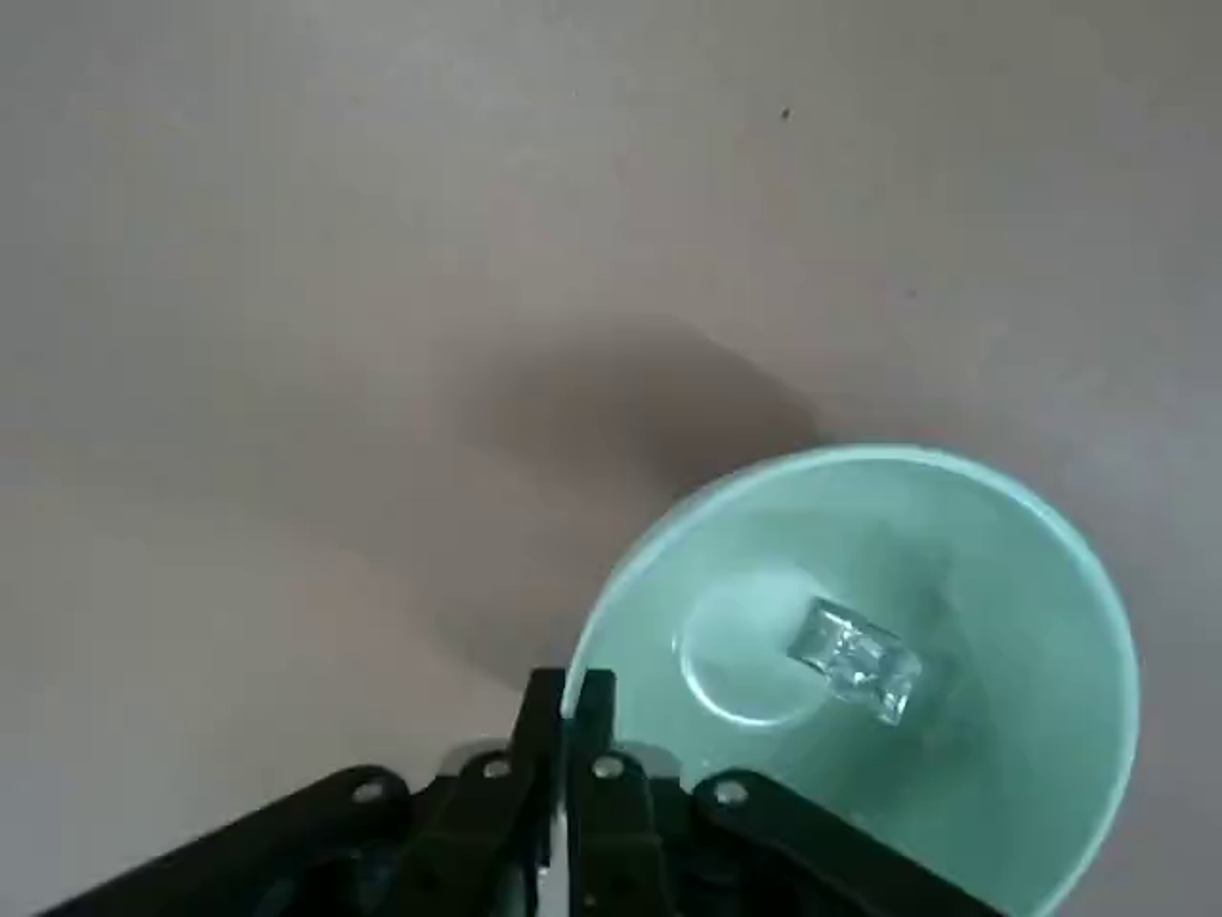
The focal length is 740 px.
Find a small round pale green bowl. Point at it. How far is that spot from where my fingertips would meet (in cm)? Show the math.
Where the fingertips would meet: at (575, 709), depth ~ 15.6 cm
Small round pale green bowl: at (999, 778), depth ~ 16.6 cm
Ahead = object depth - fingertip depth = 16.6 - 15.6 = 1.0 cm
Right of the fingertips ~ 9.5 cm
Down from the fingertips ~ 1.9 cm
Straight-line distance = sqrt(ahead**2 + right**2 + down**2) = sqrt(1.0**2 + 9.5**2 + 1.9**2) = 9.7 cm
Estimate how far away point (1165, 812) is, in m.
0.232
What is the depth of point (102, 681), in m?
0.237
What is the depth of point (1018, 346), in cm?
19.8
